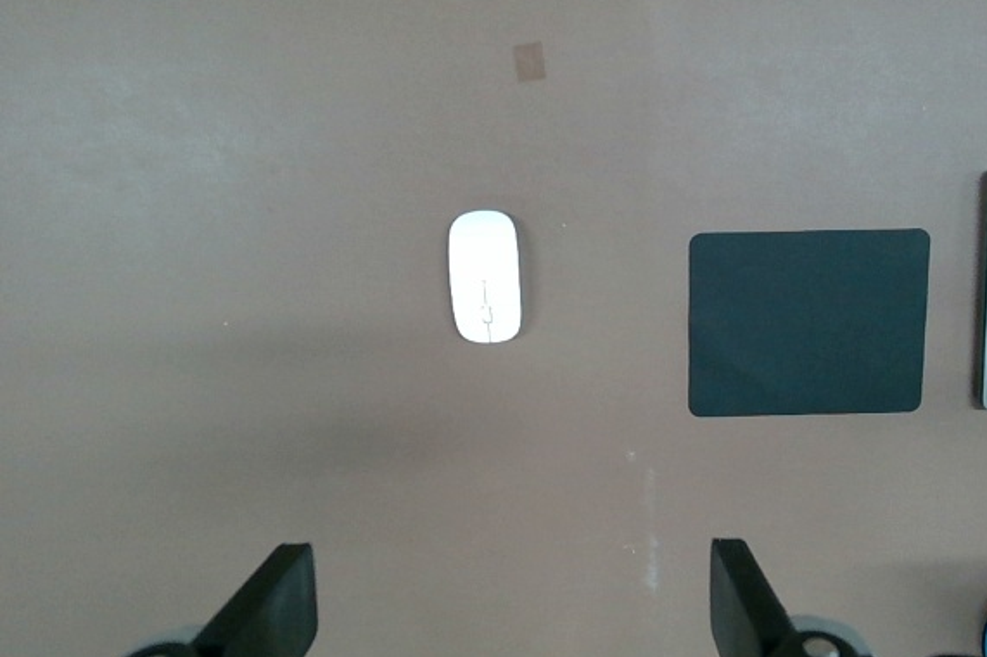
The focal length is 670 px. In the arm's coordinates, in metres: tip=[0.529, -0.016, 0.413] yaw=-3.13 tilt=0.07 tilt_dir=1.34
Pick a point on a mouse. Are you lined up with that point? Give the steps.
Mouse: at (486, 275)
Going straight down, the gripper lands at: (555, 294)
Offset right in the picture ≈ -0.057 m
Offset up in the picture ≈ 0.020 m
Picture right, in the arm's axes = (cos(yaw), sin(yaw)) = (cos(-3.13), sin(-3.13)) = (-1.000, -0.012)
Picture up, in the arm's axes = (-sin(yaw), cos(yaw)) = (0.012, -1.000)
Move = offset right * picture right + offset up * picture up = -0.057 * (-1.000, -0.012) + 0.020 * (0.012, -1.000) = (0.057, -0.019) m
New position = tip + move = (0.529, -0.016) + (0.057, -0.019) = (0.586, -0.035) m
Length of the move = sqrt(0.057^2 + (-0.019)^2) = 0.060 m
Lined up (within 0.02 m)? 0.060 >= 0.02, so no
